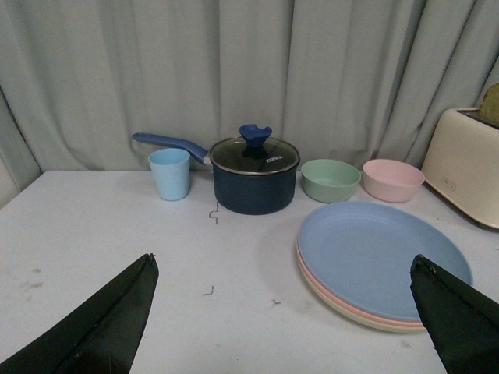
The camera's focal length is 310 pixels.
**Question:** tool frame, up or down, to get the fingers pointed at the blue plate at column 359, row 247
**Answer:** Down.

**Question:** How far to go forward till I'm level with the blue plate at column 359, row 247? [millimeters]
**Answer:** 297 millimeters.

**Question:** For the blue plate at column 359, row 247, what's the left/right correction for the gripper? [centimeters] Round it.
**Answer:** 16 centimeters to the right.

